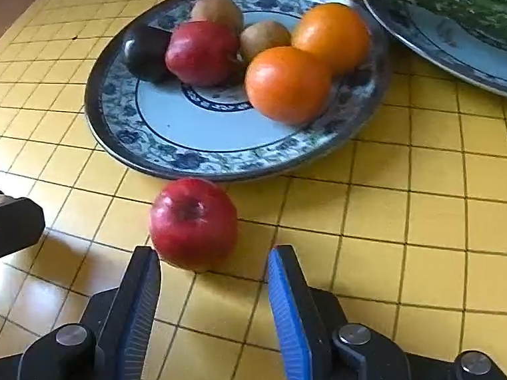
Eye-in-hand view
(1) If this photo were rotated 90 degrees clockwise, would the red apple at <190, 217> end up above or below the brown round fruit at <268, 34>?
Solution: above
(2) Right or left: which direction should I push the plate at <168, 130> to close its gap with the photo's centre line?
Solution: right
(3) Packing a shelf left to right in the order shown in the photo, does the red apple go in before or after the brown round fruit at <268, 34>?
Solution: before
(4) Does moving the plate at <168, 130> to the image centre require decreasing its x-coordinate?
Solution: no
